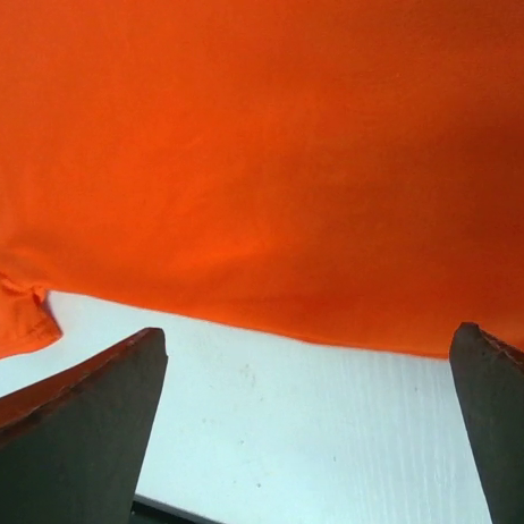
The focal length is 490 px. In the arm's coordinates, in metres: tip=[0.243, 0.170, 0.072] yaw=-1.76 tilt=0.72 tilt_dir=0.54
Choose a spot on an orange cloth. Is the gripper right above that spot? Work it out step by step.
Orange cloth: pixel (360, 172)
Spot straight below the gripper: (378, 271)
Gap right in the picture: about -0.009 m
Gap up in the picture: about 0.038 m
Picture right, in the arm's axes = (cos(yaw), sin(yaw)) = (cos(-1.76), sin(-1.76)) = (-0.188, -0.982)
Picture up, in the arm's axes = (-sin(yaw), cos(yaw)) = (0.982, -0.188)
Move = gap right * picture right + gap up * picture up = -0.009 * (-0.188, -0.982) + 0.038 * (0.982, -0.188) = (0.039, 0.002) m
Target = tip + move = (0.243, 0.170) + (0.039, 0.002) = (0.282, 0.172) m
Length of the move = sqrt(0.039^2 + 0.002^2) = 0.039 m
Lined up (within 0.02 m)? 0.039 >= 0.02, so no
